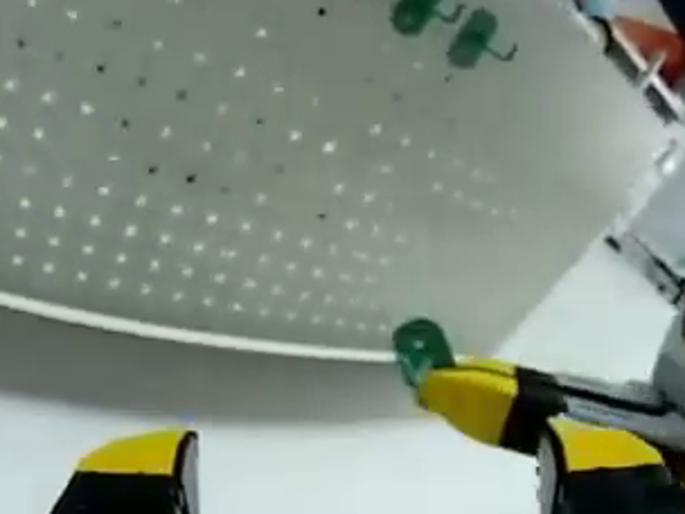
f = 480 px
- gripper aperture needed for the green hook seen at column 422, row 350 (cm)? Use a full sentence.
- The green hook seen at column 422, row 350 measures 2.5 cm across.
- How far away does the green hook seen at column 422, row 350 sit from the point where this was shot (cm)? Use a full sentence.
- The range from the camera to the green hook seen at column 422, row 350 is 20.3 cm.
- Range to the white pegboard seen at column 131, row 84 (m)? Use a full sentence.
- From where the picture was taken, the white pegboard seen at column 131, row 84 is about 0.243 m away.
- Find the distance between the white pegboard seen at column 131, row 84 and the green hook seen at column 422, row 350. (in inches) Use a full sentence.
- The white pegboard seen at column 131, row 84 and the green hook seen at column 422, row 350 sit about 8.2 in from each other.
